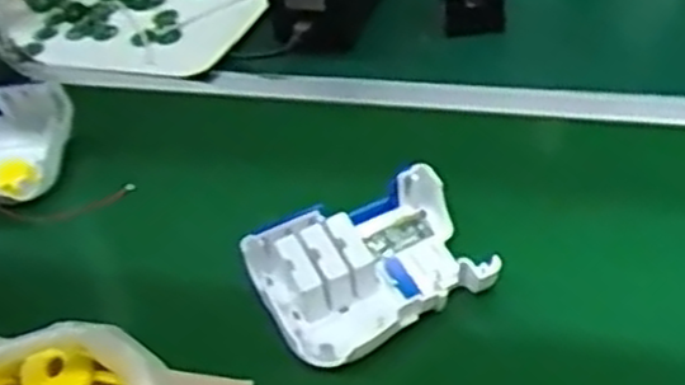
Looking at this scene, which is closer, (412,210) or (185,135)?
(412,210)

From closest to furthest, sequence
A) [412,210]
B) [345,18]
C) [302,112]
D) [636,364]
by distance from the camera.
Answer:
[636,364] → [412,210] → [302,112] → [345,18]

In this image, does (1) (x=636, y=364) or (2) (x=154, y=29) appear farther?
(2) (x=154, y=29)

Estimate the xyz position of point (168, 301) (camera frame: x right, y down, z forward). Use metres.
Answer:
(-0.161, 0.101, 0.869)

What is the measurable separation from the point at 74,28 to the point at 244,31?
8.27 inches

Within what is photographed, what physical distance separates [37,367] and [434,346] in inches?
12.53

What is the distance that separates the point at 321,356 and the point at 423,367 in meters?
0.09

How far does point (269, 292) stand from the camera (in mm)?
788

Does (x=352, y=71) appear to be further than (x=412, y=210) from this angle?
Yes

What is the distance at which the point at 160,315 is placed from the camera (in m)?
0.87

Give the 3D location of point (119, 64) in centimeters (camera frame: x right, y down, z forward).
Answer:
(-26.6, -15.3, 113.3)

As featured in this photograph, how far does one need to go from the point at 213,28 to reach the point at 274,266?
1.580 feet

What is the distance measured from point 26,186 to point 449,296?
0.44 metres

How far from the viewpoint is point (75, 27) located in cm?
117.3

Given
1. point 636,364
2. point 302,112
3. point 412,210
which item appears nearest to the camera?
point 636,364

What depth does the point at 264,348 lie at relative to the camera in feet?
2.79

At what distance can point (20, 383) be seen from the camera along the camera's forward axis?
0.61 meters

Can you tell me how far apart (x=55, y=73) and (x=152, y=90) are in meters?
0.14

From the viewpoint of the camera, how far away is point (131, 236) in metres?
0.89

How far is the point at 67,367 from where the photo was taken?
1.976 feet

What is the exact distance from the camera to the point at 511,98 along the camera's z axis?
37.69 inches

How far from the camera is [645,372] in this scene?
75.2 cm

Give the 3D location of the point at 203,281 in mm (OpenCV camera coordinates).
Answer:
(-129, 82, 872)
